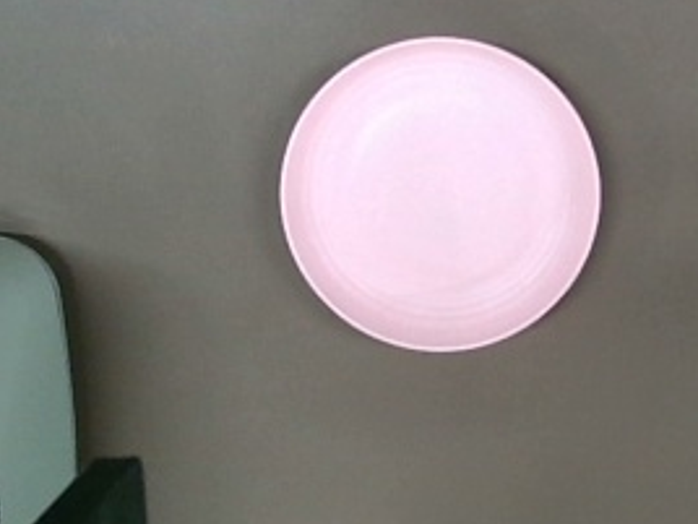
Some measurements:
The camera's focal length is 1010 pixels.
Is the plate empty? Yes, nothing is on it.
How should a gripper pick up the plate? Grip it by the rim.
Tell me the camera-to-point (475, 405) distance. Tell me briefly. The depth is 26.7 in.
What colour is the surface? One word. Grey
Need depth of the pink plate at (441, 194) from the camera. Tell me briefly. That's 25.4 in.
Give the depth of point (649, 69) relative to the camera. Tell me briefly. 24.1 in, roughly.
